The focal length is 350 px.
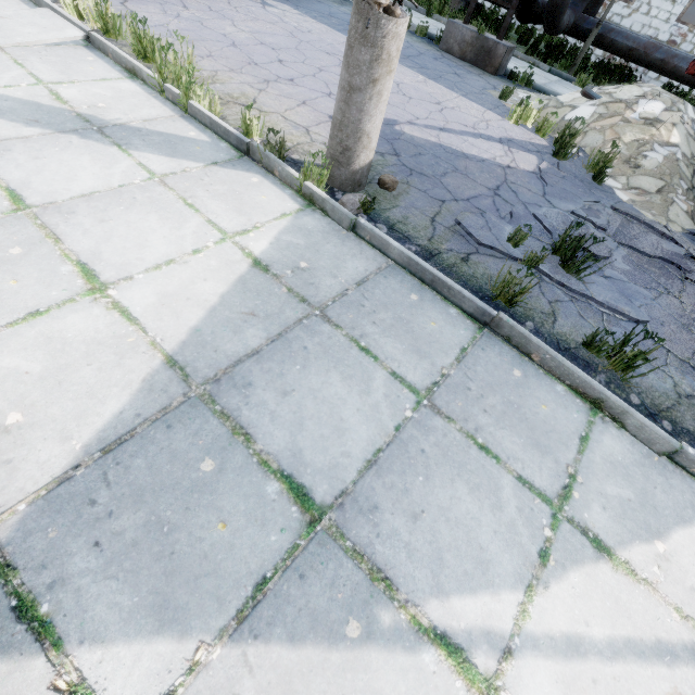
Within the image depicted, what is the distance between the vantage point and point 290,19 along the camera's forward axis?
7.57 metres

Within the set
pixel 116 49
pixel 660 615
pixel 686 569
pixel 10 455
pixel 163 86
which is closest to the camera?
pixel 10 455

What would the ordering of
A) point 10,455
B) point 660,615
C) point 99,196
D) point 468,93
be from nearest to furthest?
point 10,455 < point 660,615 < point 99,196 < point 468,93

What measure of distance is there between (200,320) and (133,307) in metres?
0.42

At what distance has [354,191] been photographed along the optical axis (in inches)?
147

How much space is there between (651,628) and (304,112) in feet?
19.3

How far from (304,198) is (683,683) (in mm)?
4108

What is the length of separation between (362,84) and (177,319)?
2505 mm

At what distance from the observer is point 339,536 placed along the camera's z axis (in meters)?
1.71

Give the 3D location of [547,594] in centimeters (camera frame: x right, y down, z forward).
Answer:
(102, 126, 177)

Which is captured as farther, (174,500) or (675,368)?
(675,368)

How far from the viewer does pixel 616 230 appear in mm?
4684

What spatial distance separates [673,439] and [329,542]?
97.8 inches

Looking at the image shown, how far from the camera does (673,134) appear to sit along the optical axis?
5.90 metres

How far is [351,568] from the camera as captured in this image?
5.39 feet

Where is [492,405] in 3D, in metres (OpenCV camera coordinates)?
(1.01, 0.40, 2.42)

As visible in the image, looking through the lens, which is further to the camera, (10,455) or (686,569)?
(686,569)

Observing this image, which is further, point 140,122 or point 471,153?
point 471,153

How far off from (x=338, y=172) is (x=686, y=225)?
5.48 meters

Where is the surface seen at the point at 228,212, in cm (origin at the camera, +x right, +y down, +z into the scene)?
(-104, -119, 305)

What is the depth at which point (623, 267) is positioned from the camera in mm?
4094

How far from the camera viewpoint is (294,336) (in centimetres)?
239

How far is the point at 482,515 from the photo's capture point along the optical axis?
1.94 m
